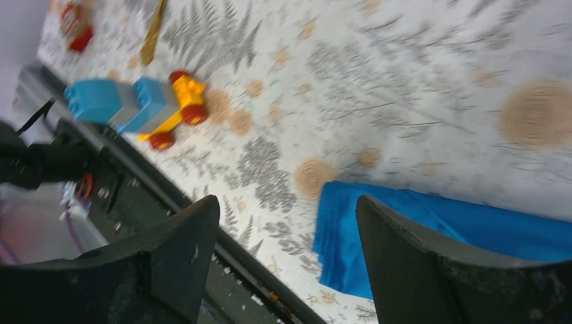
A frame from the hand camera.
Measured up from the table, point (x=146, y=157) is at 0.0 cm.
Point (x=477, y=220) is 1.9 cm above the table.
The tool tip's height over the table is 12.3 cm.
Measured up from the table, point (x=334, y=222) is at 2.2 cm.
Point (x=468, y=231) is 2.1 cm above the table.
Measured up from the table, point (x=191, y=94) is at 2.6 cm.
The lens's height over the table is 25.4 cm.
